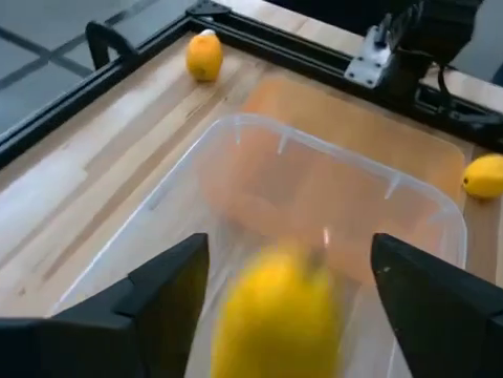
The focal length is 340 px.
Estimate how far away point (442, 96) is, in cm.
50.6
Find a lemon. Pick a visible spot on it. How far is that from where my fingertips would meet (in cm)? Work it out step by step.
Where the fingertips would meet: at (294, 251), depth: about 11.0 cm
Lemon: at (493, 171), depth: about 41.1 cm
Forward = object depth - fingertip depth = 41.1 - 11.0 = 30.1 cm
Right of the fingertips: about 27.1 cm
Down from the fingertips: about -4.4 cm
Straight-line distance = sqrt(forward^2 + right^2 + down^2) = sqrt(30.1^2 + 27.1^2 + (-4.4)^2) = 40.7 cm
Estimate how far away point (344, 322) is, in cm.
32.0
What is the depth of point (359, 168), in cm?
24.7
